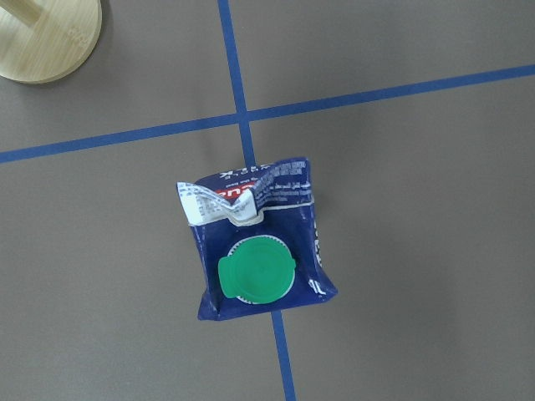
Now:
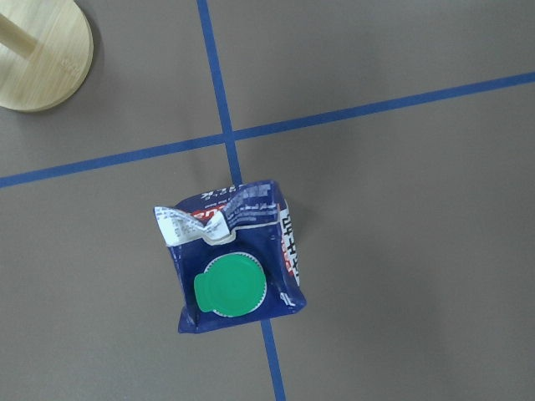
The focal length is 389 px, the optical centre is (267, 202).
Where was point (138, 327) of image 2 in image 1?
[143, 312]
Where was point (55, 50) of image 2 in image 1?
[62, 18]
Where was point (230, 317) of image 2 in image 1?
[255, 304]
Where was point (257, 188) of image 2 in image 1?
[290, 165]
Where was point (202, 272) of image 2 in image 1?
[226, 255]
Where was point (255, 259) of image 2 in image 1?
[283, 243]
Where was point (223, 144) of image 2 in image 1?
[237, 125]
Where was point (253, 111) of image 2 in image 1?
[269, 91]
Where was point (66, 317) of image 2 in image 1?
[68, 300]
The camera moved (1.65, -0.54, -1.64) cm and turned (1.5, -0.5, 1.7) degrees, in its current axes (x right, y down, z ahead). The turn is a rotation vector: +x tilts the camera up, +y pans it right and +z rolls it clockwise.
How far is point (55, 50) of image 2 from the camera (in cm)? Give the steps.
Same point in image 1: (62, 18)
Lens distortion: small
With the camera's turn undone = (62, 18) rotated by (-1.5, 0.5, -1.7) degrees = (64, 37)
Shift in y = 37 - 50 = -13 px
Pixels from centre = 37 - 202 = -165 px
Depth = (focal length × move down - pixels from centre × move ahead) / shift = (389 × (-0.54) - (-165) × (-1.64)) / (-13) = (-210.06 - 270.6) / (-13) = -480.66 / (-13) = 37.0 cm
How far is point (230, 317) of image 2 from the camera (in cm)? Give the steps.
Same point in image 1: (255, 304)
Lens distortion: small
With the camera's turn undone = (255, 304) rotated by (-1.5, 0.5, -1.7) degrees = (262, 315)
Shift in x = 262 - 230 = 32 px
Pixels from centre = 262 - 267 = -5 px
Depth = (focal length × move right - pixels from centre × move ahead) / shift = (389 × 1.65 - (-5) × (-1.64)) / 32 = (641.85 - 8.2) / 32 = 633.65 / 32 = 19.8 cm
